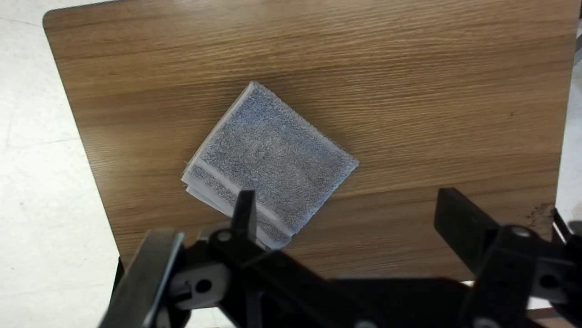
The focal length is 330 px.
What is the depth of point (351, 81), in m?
0.419
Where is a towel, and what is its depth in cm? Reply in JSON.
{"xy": [265, 154], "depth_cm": 43.2}
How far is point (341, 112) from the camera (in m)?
0.432
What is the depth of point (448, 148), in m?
0.447
